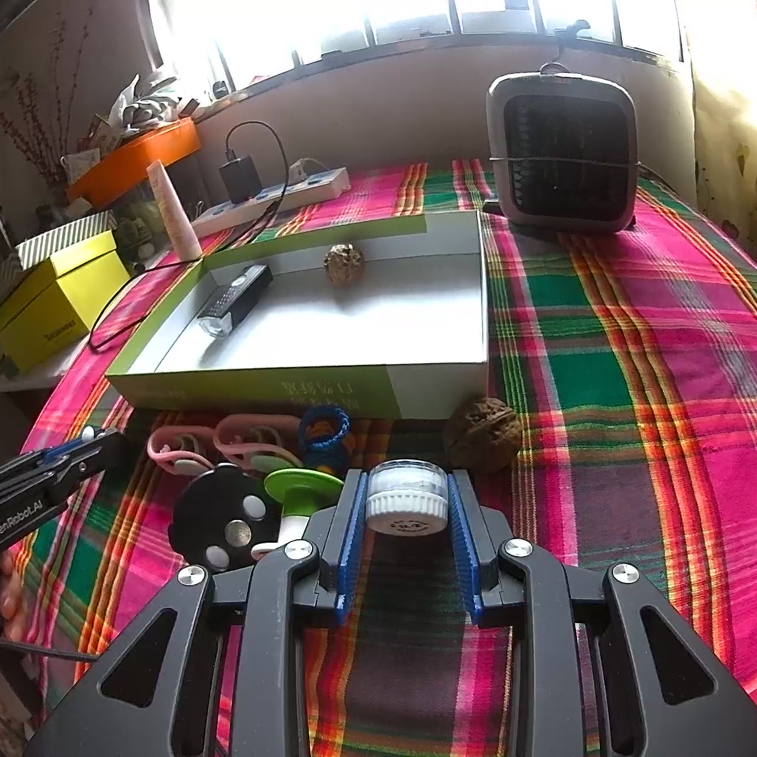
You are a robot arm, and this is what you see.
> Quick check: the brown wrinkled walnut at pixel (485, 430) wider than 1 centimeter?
Yes.
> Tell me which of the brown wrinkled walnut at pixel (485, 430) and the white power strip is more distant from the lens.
The white power strip.
